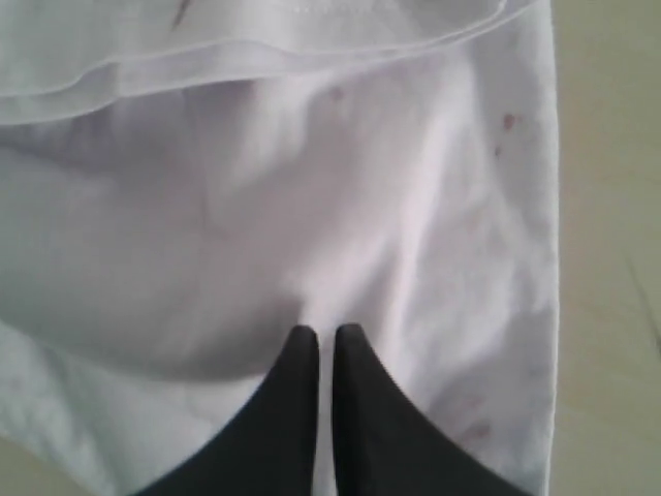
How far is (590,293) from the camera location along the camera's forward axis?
0.168 metres

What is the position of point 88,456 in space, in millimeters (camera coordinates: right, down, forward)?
(-73, 69, 155)

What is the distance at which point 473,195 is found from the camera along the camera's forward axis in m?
0.164

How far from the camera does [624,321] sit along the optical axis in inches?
6.57

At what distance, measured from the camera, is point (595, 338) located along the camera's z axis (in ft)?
0.547

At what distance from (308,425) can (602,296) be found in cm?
12.8

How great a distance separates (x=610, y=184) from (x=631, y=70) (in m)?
0.039

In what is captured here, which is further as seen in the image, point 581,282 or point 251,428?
point 581,282

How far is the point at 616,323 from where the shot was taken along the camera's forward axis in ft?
0.547

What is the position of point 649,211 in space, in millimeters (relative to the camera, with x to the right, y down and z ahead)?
(105, -5, 168)

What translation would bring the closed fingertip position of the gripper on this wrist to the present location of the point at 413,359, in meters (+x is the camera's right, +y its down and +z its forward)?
(0.027, 0.009, 0.038)

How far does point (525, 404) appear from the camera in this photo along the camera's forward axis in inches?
6.40

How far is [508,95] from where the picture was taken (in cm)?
16.5

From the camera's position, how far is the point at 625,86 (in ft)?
0.561

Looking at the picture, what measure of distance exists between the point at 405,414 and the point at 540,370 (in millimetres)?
102

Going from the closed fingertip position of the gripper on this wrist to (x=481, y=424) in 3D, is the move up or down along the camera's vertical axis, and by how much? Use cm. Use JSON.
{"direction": "down", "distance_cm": 3.0}

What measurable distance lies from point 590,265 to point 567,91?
0.058 metres

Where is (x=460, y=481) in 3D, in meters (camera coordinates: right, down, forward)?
(0.016, 0.031, 0.062)

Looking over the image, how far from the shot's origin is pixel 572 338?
16.7 cm

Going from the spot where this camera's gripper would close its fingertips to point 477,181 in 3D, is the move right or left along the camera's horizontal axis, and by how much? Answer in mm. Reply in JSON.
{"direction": "right", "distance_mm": 48}

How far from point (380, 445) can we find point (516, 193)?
116 millimetres

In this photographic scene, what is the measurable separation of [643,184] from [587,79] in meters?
0.040

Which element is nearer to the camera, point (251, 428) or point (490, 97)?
point (251, 428)

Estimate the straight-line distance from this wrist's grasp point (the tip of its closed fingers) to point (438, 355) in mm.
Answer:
54

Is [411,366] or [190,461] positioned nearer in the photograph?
[190,461]
